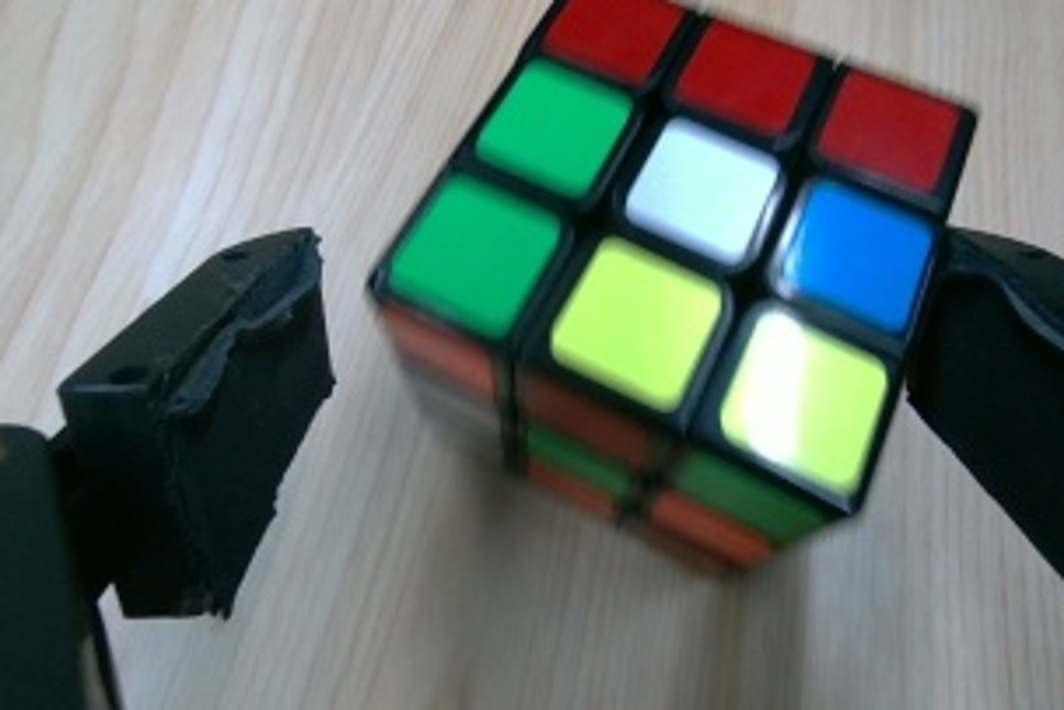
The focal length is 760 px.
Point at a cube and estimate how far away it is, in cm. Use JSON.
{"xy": [701, 201], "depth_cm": 8.2}
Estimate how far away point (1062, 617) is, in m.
0.120
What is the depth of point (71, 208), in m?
0.148
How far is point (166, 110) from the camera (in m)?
0.159
